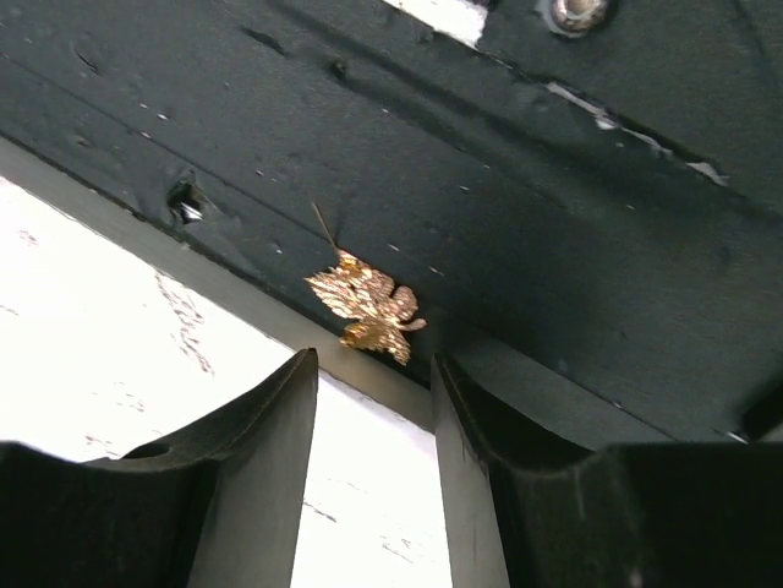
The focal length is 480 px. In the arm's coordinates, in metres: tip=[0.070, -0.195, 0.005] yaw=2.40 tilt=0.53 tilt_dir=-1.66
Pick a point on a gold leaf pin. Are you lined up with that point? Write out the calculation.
Gold leaf pin: at (360, 293)
Spot straight below the gripper: (378, 354)
Error right in the image ~ -0.003 m
Error up in the image ~ 0.023 m
Image right, in the arm's axes = (cos(yaw), sin(yaw)) = (cos(2.40), sin(2.40)) = (-0.737, 0.675)
Image up, in the arm's axes = (-sin(yaw), cos(yaw)) = (-0.675, -0.737)
Move = error right * image right + error up * image up = -0.003 * (-0.737, 0.675) + 0.023 * (-0.675, -0.737) = (-0.013, -0.019) m
Target = tip + move = (0.070, -0.195) + (-0.013, -0.019) = (0.057, -0.214) m
Length of the move = sqrt((-0.013)**2 + (-0.019)**2) = 0.023 m
Lined up (within 0.02 m)? 0.023 >= 0.02, so no
